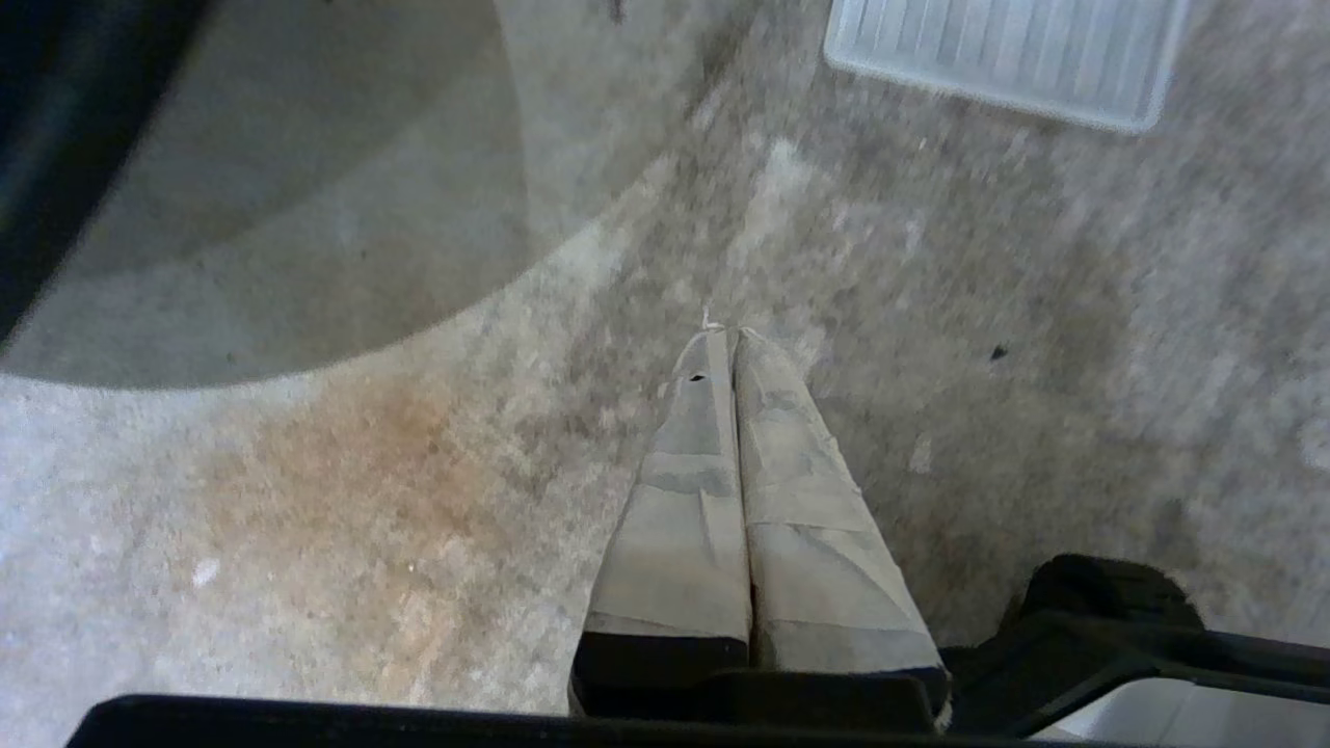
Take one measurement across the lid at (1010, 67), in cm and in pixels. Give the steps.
True size ~ 27.4 cm
Edge pixels: (834, 67), (1173, 67)
Size in the image = 1173 - 834 = 339 px
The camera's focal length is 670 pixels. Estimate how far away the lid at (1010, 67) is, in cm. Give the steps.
Distance = focal length * true size / size in the image = 670 * 27.4 / 339 = 54.2 cm
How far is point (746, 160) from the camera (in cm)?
54.5
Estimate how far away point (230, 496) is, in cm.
56.6
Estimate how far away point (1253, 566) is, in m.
0.565
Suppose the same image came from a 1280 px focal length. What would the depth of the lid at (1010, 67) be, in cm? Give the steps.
Distance = focal length * true size / size in the image = 1280 * 27.4 / 339 = 103.5 cm
